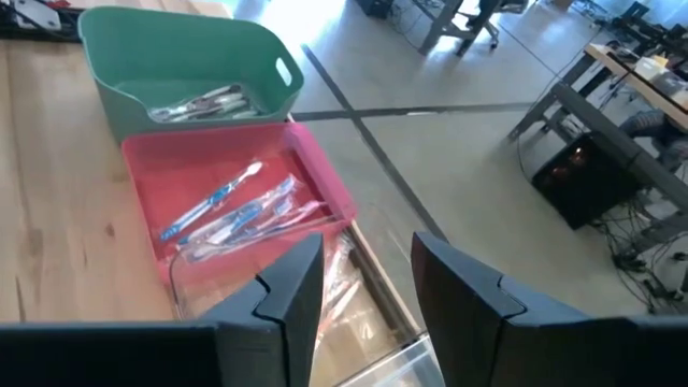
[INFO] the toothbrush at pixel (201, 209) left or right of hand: left
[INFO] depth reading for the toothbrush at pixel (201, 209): 17.8 in
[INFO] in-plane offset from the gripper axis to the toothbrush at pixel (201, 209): left: 7.6 in and down: 5.0 in
